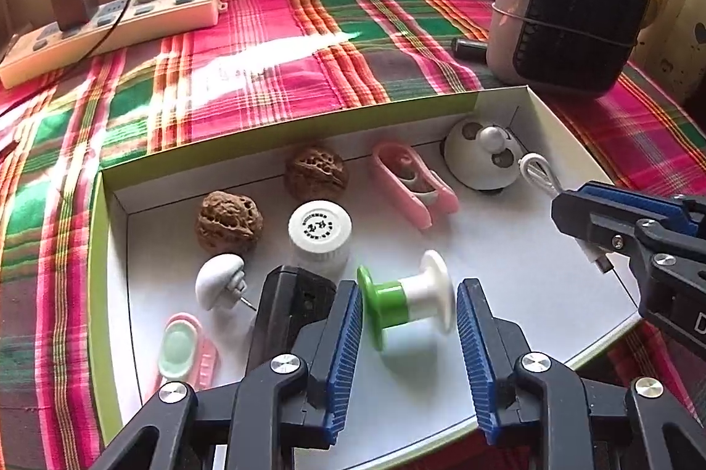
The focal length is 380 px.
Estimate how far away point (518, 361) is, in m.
0.079
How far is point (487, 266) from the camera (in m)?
0.176
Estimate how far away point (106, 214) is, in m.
0.131
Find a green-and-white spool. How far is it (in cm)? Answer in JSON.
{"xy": [404, 299], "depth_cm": 13.2}
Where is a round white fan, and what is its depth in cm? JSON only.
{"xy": [480, 161], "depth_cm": 19.5}
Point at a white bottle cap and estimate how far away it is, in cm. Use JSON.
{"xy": [319, 230], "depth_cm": 15.2}
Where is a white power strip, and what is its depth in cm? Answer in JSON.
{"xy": [148, 26], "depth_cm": 25.3}
